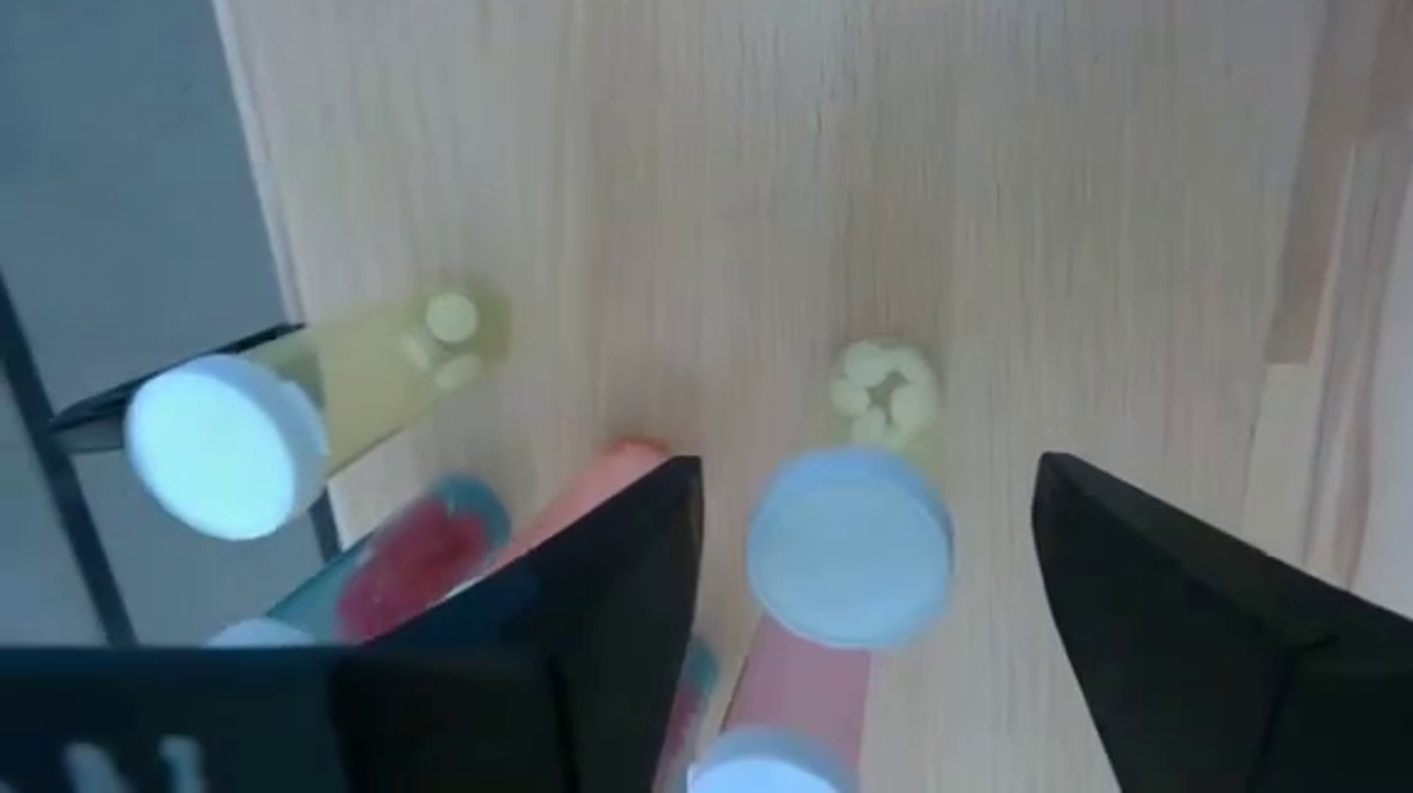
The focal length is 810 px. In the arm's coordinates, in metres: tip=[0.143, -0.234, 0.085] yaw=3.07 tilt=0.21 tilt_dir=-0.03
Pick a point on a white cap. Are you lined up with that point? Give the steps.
White cap: pixel (227, 439)
Going straight down, the gripper lands at: (874, 490)
Error right in the image ≈ -0.089 m
Error up in the image ≈ 0.006 m
Image right, in the arm's axes = (cos(yaw), sin(yaw)) = (cos(3.07), sin(3.07)) = (-0.997, 0.072)
Image up, in the arm's axes = (-sin(yaw), cos(yaw)) = (-0.072, -0.997)
Move = error right · image right + error up · image up = -0.089 · (-0.997, 0.072) + 0.006 · (-0.072, -0.997) = (0.088, -0.012) m
Target = tip + move = (0.143, -0.234) + (0.088, -0.012) = (0.231, -0.246) m
Distance to move = √(0.088² + (-0.012)²) = 0.089 m
Lined up (within 0.02 m)? 0.089 ≥ 0.02, so no
